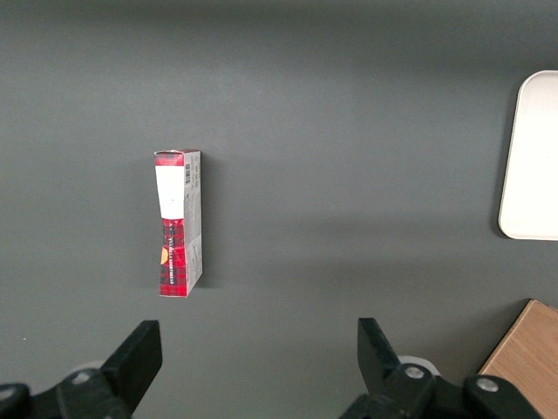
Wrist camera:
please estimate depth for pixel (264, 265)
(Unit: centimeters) Roughly 56cm from the viewpoint.
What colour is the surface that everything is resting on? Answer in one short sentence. The surface is grey.
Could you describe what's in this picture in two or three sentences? A narrow red and white box with a plaid pattern lies on a plain grey surface. A pale rounded-corner object is cut off at the right edge, and part of a wood-grain item shows in the lower right corner. Two black gripper fingers reach in from the bottom.
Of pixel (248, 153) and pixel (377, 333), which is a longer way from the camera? Pixel (248, 153), by depth.
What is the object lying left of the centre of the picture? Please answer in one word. Box
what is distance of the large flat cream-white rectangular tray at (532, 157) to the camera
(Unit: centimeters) The large flat cream-white rectangular tray at (532, 157) sits about 53cm away.
